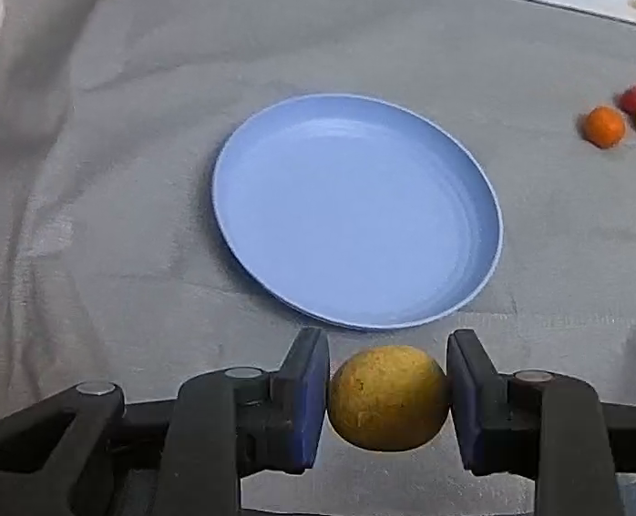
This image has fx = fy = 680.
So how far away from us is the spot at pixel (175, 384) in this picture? 14.9 inches
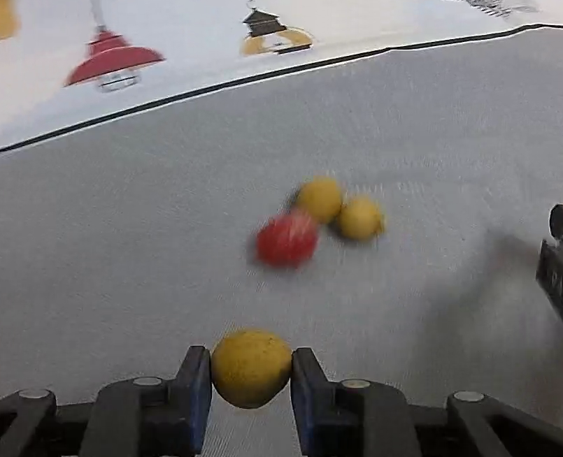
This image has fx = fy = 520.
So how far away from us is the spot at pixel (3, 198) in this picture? 11.8 inches
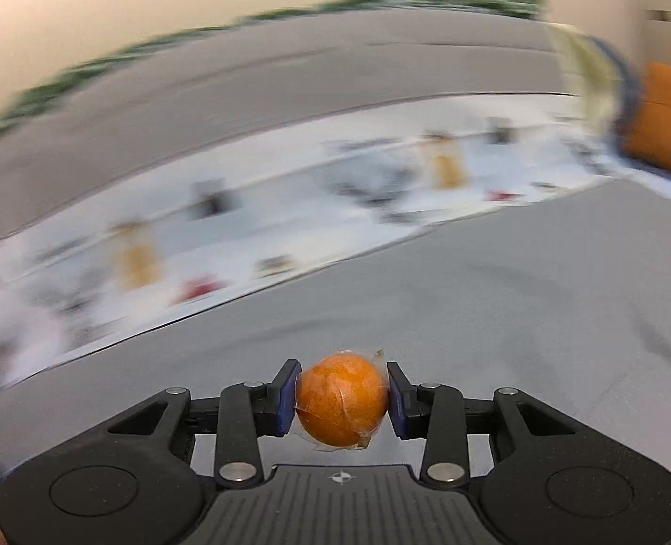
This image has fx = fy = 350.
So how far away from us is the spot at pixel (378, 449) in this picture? 10.0 inches
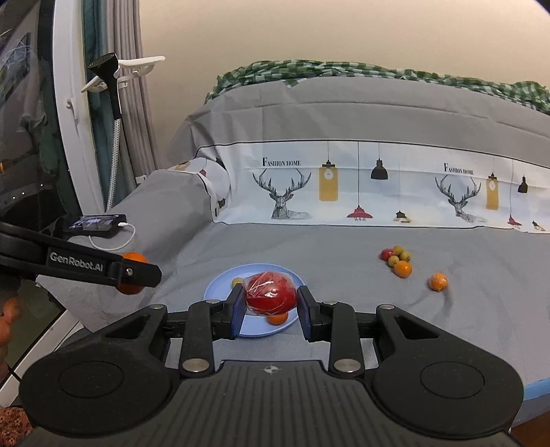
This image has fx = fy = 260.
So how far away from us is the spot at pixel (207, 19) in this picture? 31.7 inches
